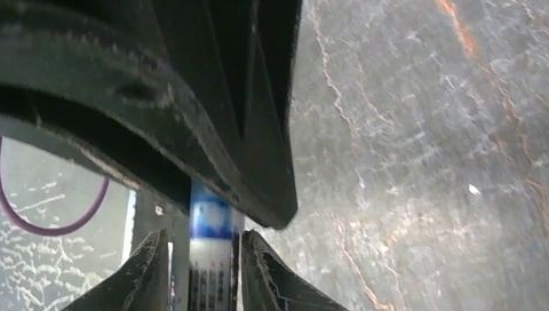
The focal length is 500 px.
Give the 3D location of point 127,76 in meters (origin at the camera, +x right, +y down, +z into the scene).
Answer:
(-0.021, -0.011, 0.068)

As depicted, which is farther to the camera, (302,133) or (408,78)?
(302,133)

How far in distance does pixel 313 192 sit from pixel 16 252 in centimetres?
39.8

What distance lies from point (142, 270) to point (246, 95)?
4.5cm

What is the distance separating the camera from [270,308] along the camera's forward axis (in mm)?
87

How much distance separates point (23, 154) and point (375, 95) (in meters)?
0.47

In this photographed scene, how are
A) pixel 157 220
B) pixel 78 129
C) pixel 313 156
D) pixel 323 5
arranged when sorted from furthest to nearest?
1. pixel 157 220
2. pixel 323 5
3. pixel 313 156
4. pixel 78 129

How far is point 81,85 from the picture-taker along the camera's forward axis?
0.228ft

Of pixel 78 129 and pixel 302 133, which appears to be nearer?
pixel 78 129

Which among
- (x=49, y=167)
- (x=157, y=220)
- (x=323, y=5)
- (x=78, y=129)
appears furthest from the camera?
(x=49, y=167)

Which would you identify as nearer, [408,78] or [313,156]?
[408,78]

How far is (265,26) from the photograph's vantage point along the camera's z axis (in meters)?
0.12

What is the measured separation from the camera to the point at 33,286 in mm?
502

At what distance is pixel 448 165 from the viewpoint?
0.959 ft

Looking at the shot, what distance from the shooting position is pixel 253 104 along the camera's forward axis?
0.12 m

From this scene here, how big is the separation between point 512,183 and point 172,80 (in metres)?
0.24

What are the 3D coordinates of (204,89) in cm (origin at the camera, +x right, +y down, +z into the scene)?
(-1.4, -1.3, 10.0)

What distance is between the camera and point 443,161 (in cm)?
29.5

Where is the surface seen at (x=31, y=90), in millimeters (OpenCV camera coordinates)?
(-44, -12, 86)

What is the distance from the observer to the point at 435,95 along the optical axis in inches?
12.18

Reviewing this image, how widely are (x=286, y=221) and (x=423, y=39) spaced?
8.86 inches

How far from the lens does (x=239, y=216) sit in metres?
0.13

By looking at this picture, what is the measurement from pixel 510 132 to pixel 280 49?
195mm
